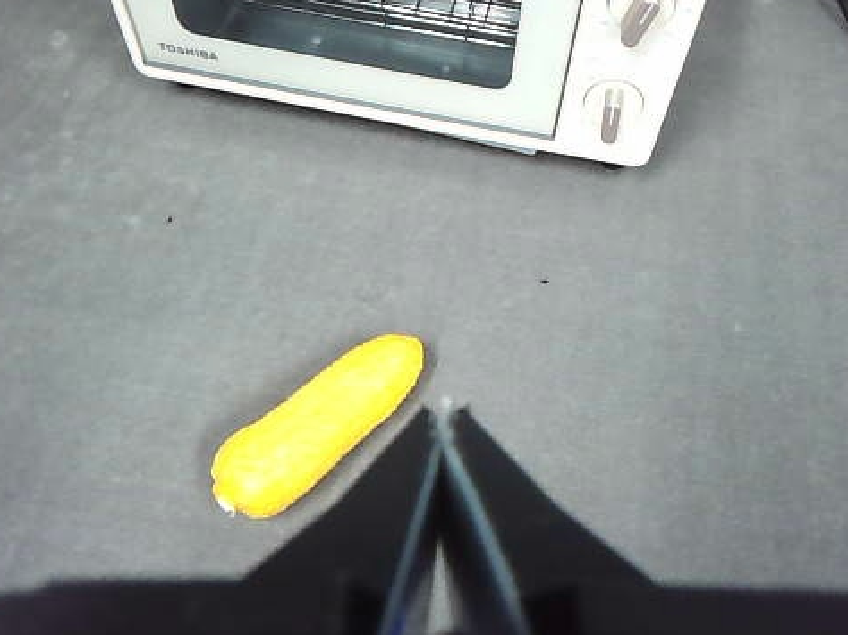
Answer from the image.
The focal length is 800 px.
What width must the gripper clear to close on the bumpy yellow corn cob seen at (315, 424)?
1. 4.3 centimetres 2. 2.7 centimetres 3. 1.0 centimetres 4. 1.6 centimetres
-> 1
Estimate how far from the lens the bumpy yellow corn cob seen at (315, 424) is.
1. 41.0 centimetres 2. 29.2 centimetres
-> 1
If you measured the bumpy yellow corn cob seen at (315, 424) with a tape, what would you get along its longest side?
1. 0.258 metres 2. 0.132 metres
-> 2
